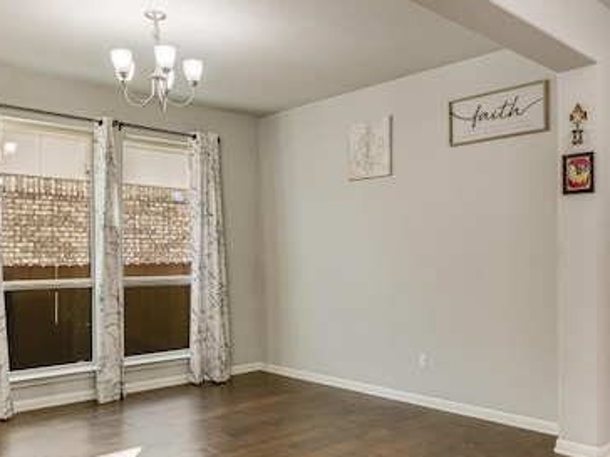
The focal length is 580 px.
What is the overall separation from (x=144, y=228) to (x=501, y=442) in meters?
3.87

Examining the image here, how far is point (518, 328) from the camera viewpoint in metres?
4.09

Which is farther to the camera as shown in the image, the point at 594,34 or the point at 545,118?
the point at 545,118

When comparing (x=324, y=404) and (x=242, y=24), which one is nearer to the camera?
(x=242, y=24)

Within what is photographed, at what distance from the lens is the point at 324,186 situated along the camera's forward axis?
5775 millimetres

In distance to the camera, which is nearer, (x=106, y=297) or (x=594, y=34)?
(x=594, y=34)

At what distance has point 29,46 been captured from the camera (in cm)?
440

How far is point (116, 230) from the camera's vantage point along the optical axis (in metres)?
5.40

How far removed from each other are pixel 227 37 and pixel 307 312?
2.87 m

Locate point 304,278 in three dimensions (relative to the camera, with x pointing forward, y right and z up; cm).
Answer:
(598, 0, -52)

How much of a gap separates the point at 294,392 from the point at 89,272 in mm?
2184

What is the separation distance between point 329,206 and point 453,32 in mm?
2271

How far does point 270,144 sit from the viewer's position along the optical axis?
640 cm

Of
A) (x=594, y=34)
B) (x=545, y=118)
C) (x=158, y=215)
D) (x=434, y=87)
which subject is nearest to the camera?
(x=594, y=34)

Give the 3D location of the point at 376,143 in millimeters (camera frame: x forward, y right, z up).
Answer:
(5218, 652, 764)

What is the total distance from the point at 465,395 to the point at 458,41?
2.67 meters

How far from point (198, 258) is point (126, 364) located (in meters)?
1.19

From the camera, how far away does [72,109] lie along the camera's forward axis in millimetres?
5310

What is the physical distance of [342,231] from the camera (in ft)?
18.3

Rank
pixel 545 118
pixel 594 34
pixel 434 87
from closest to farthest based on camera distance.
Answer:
pixel 594 34 → pixel 545 118 → pixel 434 87

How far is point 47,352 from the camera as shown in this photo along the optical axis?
529cm

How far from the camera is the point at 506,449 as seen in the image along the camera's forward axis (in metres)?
3.58

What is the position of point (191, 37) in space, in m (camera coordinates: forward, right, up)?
(4.11, -0.76, 1.30)
